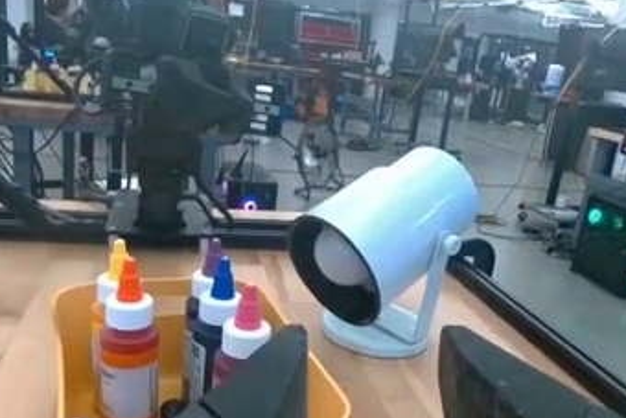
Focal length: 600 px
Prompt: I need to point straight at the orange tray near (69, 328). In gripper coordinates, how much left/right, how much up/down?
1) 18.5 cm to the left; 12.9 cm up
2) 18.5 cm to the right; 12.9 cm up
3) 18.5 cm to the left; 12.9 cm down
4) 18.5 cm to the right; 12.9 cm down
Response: 3)

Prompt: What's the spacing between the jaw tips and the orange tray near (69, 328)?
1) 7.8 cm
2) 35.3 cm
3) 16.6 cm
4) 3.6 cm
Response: 2)

